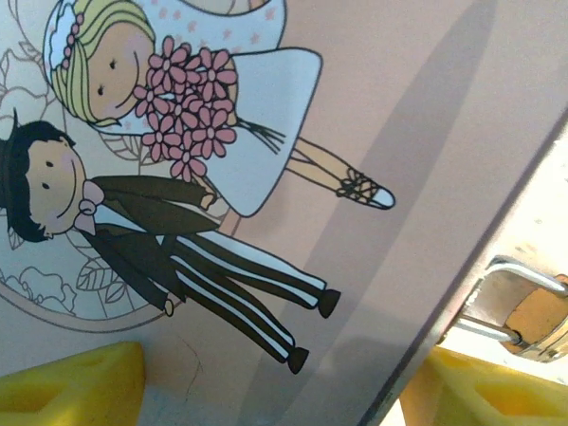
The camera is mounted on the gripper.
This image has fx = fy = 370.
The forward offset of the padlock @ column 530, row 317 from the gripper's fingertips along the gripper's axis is 3.6 cm.
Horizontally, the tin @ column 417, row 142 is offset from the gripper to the right.
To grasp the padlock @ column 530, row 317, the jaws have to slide right.
